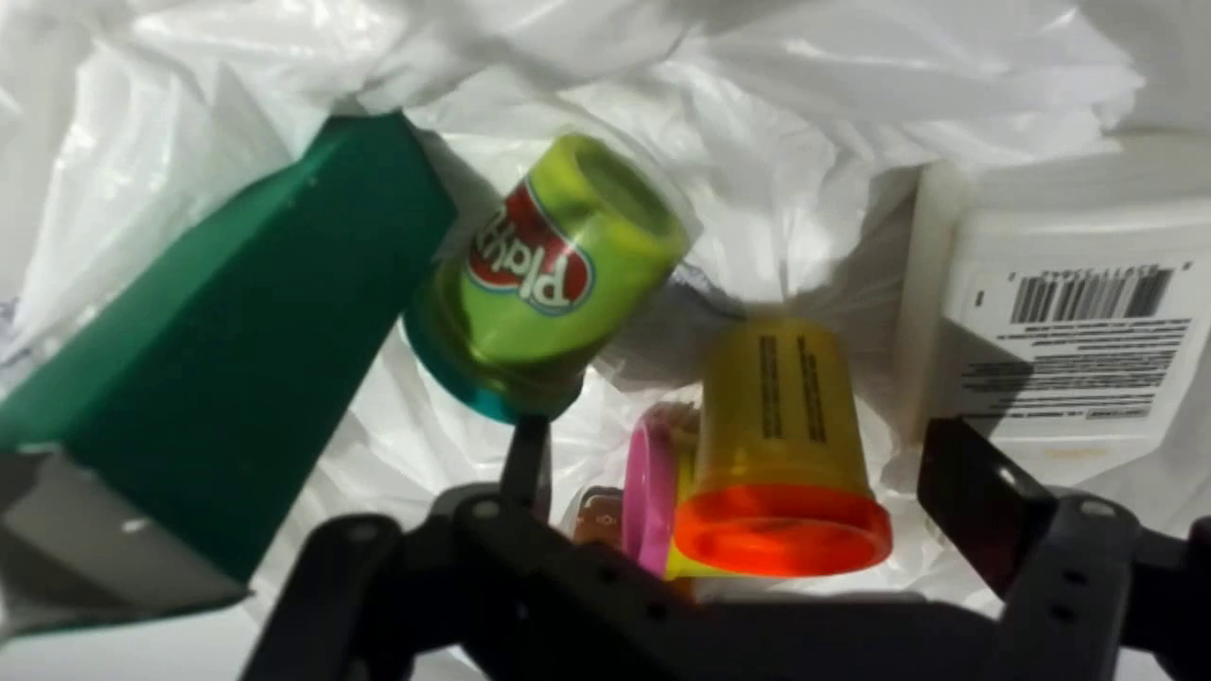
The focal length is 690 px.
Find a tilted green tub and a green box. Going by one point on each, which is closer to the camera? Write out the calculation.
Tilted green tub: pixel (539, 274), depth ≈ 14.8 cm
Green box: pixel (236, 311), depth ≈ 11.5 cm
Compare the depths: 11.5 < 14.8
Answer: green box
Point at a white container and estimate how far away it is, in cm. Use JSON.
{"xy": [1068, 323], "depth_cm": 14.6}
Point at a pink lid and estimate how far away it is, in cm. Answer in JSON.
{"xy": [648, 493], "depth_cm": 20.2}
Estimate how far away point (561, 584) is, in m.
0.089
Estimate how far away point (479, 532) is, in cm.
10.9
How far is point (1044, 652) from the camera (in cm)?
7.5
